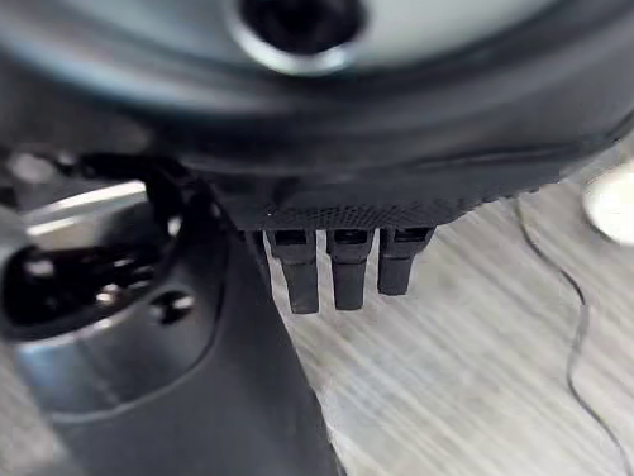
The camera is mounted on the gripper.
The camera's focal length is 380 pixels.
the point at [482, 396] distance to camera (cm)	57.4
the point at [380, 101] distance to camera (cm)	5.0
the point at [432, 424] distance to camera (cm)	57.7
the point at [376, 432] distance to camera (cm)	57.9
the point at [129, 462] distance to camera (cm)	4.1
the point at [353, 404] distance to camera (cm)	58.3
